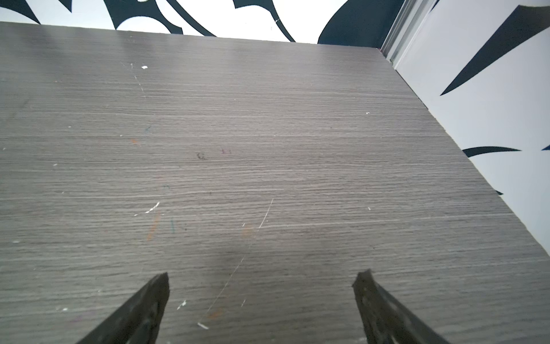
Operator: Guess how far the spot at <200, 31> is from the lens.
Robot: Around 37.1 centimeters.
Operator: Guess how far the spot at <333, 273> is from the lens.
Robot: Around 14.1 centimeters.
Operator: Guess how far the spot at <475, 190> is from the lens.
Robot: Around 20.0 centimeters.
